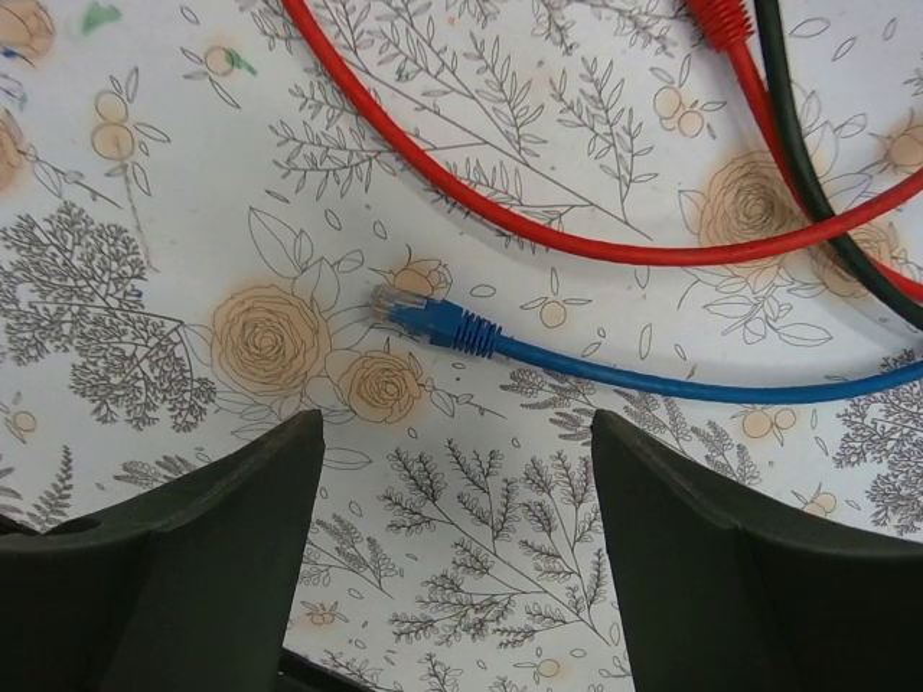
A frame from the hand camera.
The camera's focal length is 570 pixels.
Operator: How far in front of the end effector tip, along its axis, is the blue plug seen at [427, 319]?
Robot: About 1.8 in.
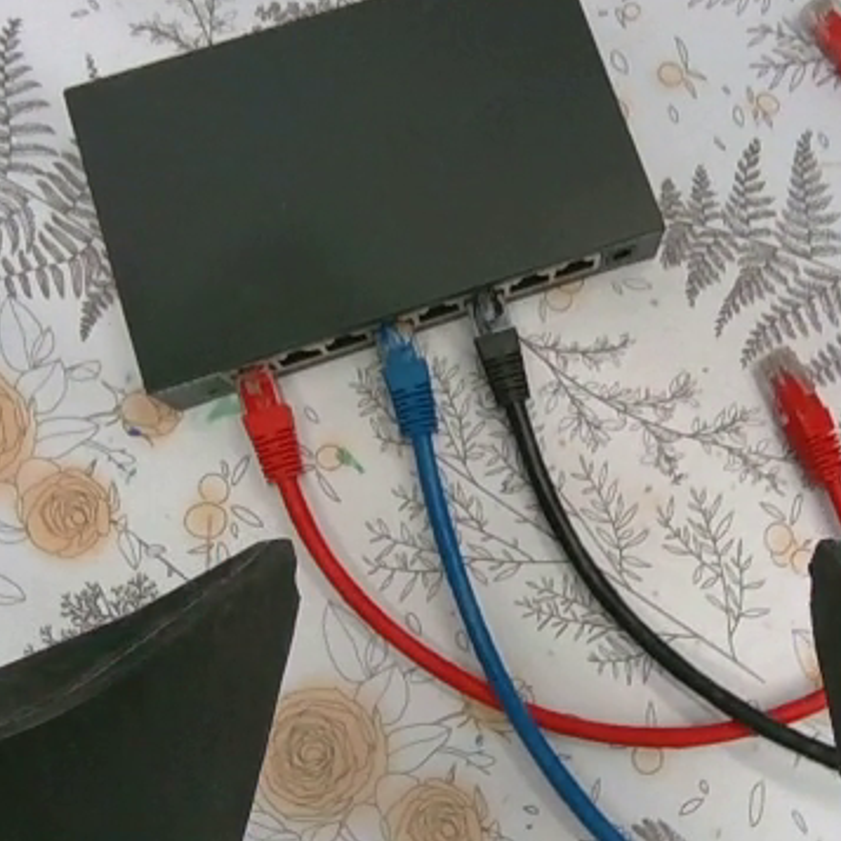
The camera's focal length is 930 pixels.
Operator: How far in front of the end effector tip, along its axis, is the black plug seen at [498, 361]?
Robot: About 4.5 in.
